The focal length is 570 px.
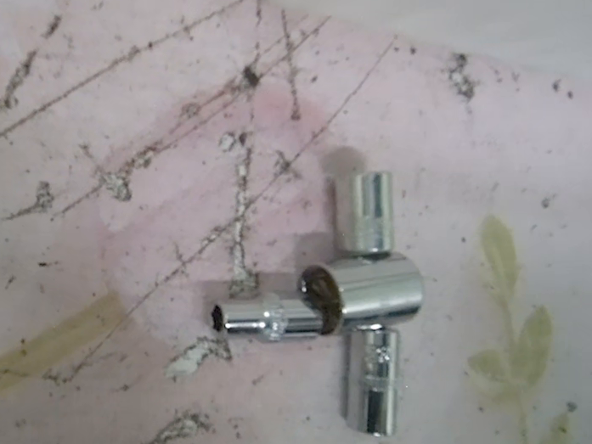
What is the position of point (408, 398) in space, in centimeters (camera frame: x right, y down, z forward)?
(2.8, 4.7, 17.8)

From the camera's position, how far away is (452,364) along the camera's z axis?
187 mm

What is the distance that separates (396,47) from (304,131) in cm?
3.8

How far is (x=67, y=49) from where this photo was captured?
0.398 feet

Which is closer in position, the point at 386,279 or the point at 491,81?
the point at 386,279

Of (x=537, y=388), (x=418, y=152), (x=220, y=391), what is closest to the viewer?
(x=220, y=391)

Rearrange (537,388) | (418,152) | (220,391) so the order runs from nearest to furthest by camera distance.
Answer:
1. (220,391)
2. (418,152)
3. (537,388)

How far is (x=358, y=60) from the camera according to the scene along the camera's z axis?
169 millimetres

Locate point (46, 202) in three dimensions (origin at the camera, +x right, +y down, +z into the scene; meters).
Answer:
(-0.055, -0.004, 0.118)

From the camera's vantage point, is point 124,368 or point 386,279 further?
point 386,279

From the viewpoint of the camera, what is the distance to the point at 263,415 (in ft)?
0.493

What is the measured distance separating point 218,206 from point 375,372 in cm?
5.6

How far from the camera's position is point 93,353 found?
0.124m

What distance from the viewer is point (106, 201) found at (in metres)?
0.126

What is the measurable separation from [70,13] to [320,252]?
0.086 meters

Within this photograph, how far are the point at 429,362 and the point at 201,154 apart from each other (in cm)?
8.9

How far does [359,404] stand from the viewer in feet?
0.523

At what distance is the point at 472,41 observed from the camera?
0.563ft

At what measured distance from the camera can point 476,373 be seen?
0.192 m

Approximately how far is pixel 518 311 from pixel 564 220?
0.032m

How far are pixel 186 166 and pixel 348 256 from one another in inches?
1.93

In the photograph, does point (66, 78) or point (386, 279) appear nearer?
point (66, 78)

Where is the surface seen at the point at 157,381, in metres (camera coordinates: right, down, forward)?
(-0.033, 0.036, 0.133)
